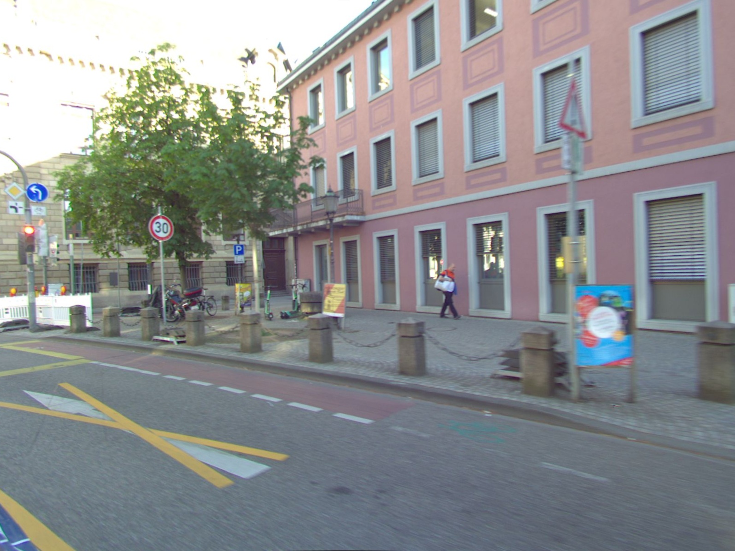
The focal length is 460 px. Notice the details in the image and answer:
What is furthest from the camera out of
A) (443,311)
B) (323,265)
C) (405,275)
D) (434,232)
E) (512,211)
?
(323,265)

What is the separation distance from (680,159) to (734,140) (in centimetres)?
89

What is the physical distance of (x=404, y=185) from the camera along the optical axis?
16.5 meters

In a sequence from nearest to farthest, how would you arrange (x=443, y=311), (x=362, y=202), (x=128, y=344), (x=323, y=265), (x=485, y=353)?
(x=485, y=353) → (x=128, y=344) → (x=443, y=311) → (x=362, y=202) → (x=323, y=265)

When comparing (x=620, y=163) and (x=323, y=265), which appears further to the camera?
(x=323, y=265)

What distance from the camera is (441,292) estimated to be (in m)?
13.8

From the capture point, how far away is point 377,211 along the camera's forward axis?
58.5 feet

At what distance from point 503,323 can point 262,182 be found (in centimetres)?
761

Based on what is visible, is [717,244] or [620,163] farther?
[620,163]

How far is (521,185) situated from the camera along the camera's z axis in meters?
12.8

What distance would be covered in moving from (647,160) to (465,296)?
19.9ft

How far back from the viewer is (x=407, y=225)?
16489 millimetres

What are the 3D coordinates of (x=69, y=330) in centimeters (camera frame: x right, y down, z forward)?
(-823, 147, 1228)

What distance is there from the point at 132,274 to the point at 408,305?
26.7 m

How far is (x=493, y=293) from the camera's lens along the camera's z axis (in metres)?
13.9

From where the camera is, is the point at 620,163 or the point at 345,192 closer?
the point at 620,163

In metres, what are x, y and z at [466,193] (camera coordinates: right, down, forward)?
(3.04, -2.47, 14.31)

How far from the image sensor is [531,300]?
1262cm

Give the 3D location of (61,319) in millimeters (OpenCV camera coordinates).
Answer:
(-9441, 1335, 13734)

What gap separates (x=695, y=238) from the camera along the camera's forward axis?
9.73 meters

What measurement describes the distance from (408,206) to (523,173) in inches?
185

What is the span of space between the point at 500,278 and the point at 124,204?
13.8 metres

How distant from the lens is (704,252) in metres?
9.60
